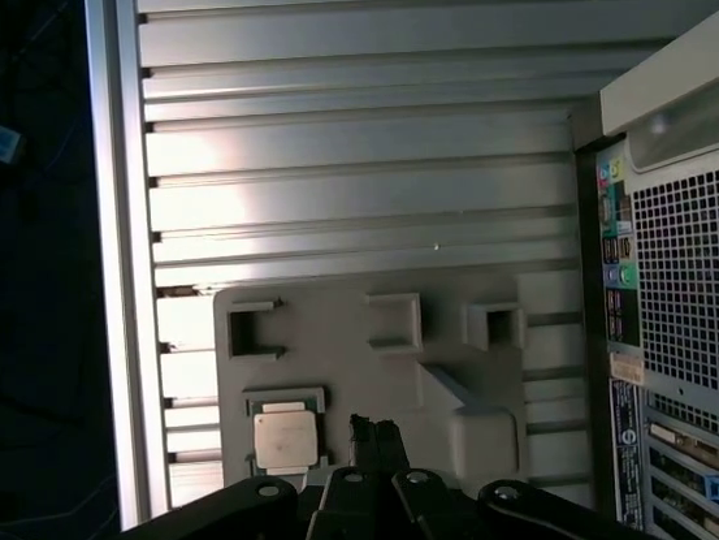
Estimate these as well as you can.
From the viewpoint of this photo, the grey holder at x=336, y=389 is 366 mm away.
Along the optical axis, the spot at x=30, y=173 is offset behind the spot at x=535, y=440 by 794 mm.
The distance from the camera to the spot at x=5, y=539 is 1174 mm.
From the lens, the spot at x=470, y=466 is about 230 mm away.
